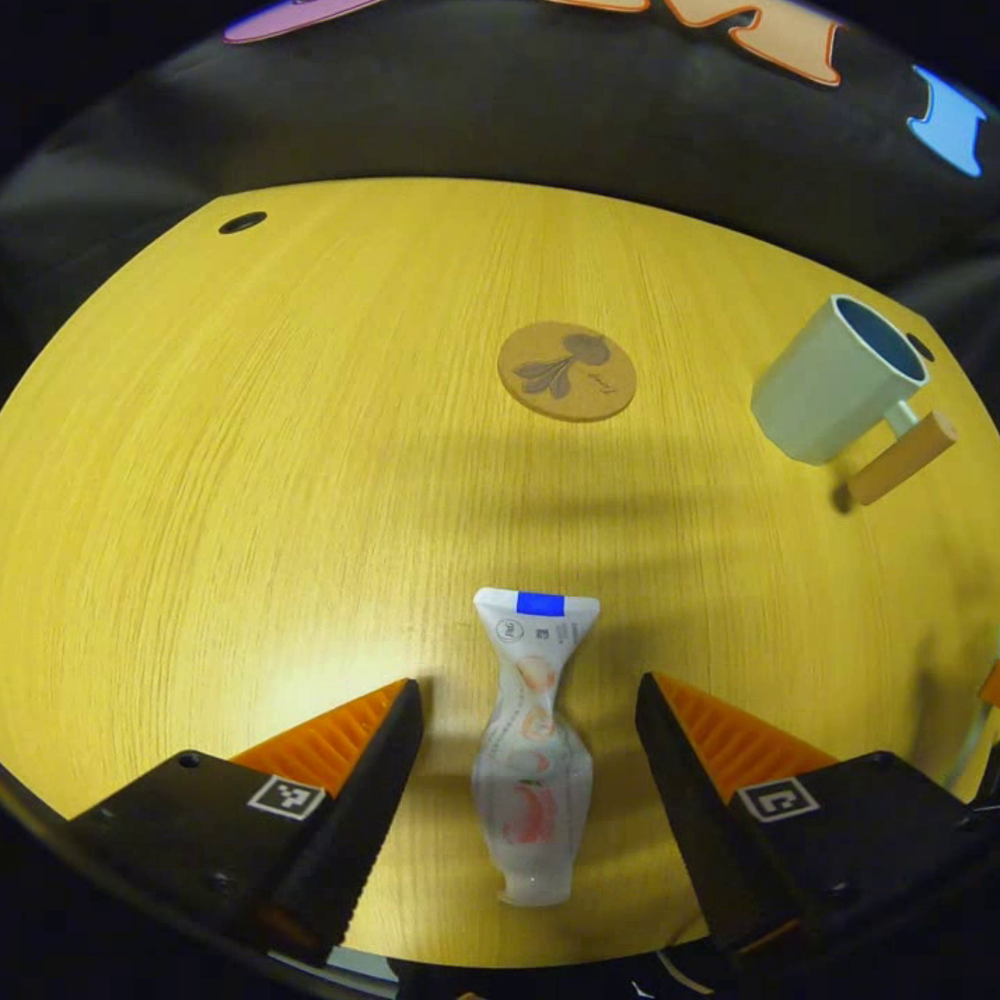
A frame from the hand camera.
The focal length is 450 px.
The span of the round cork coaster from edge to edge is 8.7 centimetres.
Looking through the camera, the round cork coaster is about 26.7 centimetres away.
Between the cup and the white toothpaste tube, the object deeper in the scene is the cup.
